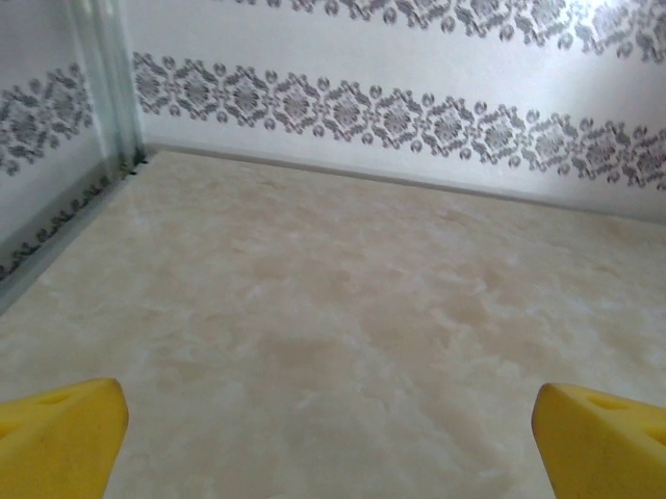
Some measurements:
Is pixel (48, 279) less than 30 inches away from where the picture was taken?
Yes.
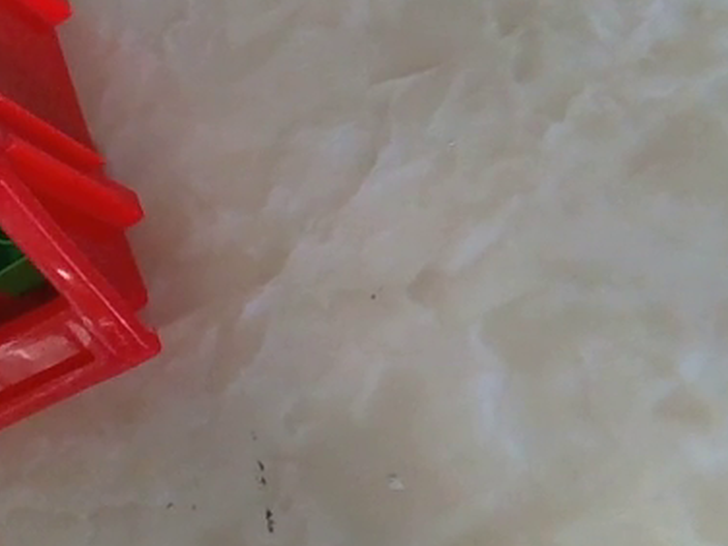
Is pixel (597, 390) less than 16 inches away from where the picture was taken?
Yes.
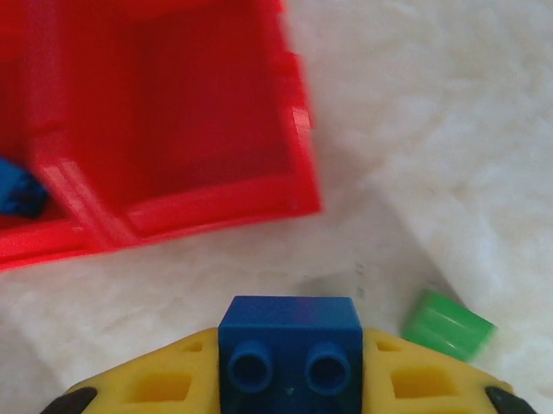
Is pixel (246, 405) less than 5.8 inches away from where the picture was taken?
Yes.
